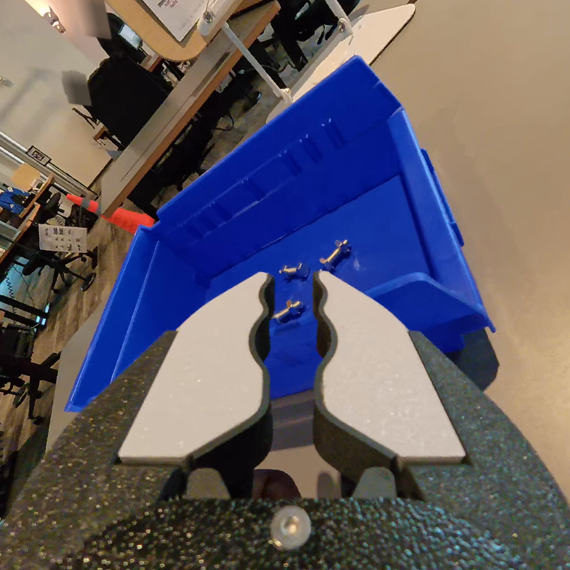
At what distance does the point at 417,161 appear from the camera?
227 mm

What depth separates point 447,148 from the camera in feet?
0.946

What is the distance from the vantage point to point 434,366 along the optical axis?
0.083m

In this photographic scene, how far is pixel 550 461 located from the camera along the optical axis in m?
0.142

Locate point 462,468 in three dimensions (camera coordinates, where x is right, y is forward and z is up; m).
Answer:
(0.034, 0.059, -0.035)

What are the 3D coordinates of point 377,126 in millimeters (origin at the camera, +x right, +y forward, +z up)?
(79, 283, 130)

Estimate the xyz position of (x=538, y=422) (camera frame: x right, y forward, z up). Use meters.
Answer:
(0.125, 0.152, -0.068)

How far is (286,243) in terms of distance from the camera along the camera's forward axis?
14.40 inches

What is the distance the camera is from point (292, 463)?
0.223m

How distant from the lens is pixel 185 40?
46.9 cm

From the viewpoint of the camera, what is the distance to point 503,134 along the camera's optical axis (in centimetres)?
25.8

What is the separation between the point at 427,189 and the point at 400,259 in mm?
64

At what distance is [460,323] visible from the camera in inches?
6.29

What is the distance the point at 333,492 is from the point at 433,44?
465 millimetres
